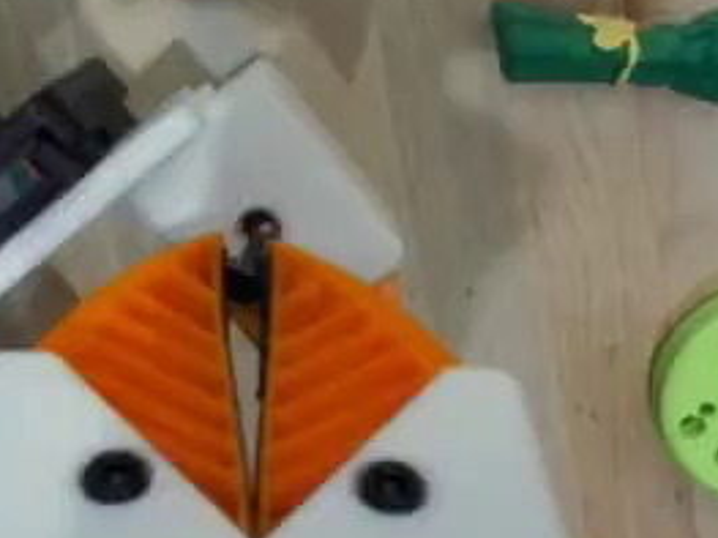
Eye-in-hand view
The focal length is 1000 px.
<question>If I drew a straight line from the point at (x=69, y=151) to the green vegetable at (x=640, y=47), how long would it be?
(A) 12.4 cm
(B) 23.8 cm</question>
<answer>B</answer>
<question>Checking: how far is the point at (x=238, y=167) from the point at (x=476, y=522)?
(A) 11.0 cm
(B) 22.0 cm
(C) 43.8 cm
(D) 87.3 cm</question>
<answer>A</answer>
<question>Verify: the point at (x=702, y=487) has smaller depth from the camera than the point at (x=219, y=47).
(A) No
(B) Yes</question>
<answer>A</answer>
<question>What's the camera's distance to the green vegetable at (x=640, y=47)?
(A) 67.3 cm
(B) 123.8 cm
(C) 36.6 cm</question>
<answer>C</answer>
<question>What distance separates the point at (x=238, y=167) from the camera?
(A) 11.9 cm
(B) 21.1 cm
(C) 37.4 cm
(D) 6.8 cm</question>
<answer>B</answer>
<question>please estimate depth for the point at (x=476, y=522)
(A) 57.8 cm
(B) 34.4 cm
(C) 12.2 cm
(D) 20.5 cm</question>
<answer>C</answer>
